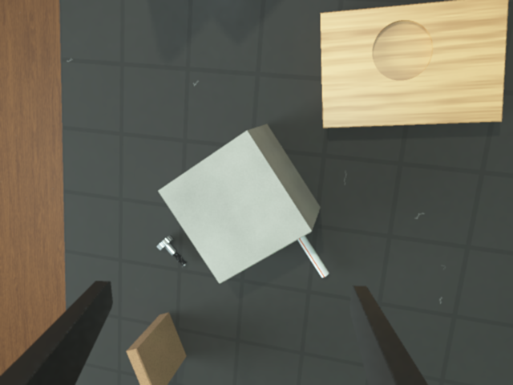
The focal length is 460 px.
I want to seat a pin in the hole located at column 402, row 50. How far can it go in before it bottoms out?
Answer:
Around 0.005 m.
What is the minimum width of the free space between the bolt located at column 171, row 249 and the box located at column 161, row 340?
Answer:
Around 0.049 m.
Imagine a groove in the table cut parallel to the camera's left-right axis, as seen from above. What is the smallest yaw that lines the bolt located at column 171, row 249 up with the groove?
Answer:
Around 47°.
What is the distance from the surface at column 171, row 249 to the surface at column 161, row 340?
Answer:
Around 0.074 m.
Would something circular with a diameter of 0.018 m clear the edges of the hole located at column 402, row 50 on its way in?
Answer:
Yes.
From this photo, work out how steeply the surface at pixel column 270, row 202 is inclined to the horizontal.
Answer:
Around 0°.
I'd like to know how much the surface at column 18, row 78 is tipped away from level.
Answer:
Around 0°.
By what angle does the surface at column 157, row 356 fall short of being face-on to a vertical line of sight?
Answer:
Around 90°.
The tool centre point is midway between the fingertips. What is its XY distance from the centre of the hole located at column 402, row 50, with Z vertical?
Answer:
Around 0.105 m.
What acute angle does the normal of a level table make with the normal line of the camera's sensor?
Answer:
Around 18°.
